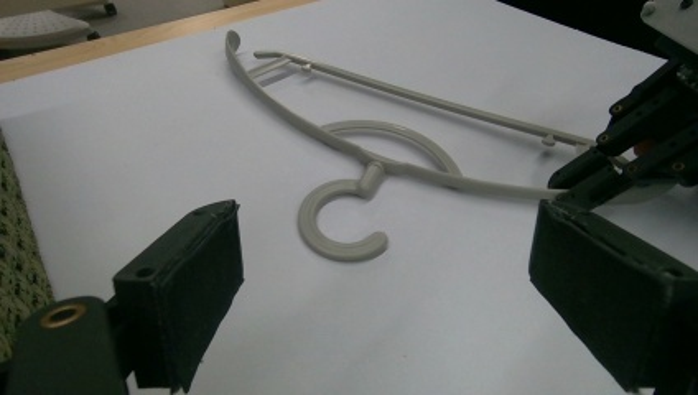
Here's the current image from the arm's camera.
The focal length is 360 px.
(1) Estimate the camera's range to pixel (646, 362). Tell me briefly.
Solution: 2.5 inches, roughly.
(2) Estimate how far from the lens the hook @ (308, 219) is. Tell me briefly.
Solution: Maybe 9.3 inches.
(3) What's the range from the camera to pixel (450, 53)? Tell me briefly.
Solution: About 16.3 inches from the camera.
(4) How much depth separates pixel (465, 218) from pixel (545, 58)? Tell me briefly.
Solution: Roughly 6.7 inches farther from the camera.
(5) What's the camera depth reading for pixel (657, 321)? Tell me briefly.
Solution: Close to 2.4 inches.
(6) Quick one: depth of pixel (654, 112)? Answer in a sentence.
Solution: I'd estimate 8.9 inches.
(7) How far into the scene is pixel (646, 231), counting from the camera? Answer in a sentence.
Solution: The depth is 9.8 inches.
